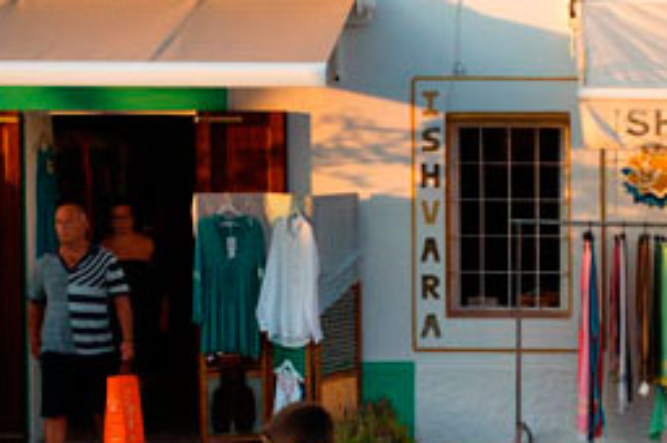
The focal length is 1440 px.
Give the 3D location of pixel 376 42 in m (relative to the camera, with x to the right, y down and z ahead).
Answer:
(0.33, -1.32, 10.83)

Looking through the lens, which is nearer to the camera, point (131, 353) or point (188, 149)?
point (131, 353)

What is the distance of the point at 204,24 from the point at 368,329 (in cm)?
252

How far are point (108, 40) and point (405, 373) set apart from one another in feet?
10.5

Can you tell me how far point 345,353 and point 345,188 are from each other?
1.26m

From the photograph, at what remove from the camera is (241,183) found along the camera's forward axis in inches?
425

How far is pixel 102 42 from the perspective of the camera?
9742 millimetres

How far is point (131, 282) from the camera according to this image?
11.8m

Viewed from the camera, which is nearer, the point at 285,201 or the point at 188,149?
the point at 285,201

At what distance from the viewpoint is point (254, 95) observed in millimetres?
10877

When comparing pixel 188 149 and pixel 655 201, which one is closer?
pixel 655 201

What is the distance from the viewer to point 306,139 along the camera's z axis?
10881mm

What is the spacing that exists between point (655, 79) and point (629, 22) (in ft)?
2.72

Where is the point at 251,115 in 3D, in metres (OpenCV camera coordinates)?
(-0.59, -0.77, 10.78)

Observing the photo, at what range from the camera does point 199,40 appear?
9.71m

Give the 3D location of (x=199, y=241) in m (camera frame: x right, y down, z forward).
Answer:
(-0.91, 0.14, 9.97)

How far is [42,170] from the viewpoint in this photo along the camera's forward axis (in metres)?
11.3

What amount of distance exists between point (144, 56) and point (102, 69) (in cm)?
28

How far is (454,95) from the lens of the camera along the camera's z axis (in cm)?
1075

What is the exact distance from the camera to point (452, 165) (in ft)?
35.5

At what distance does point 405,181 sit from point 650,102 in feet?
7.29
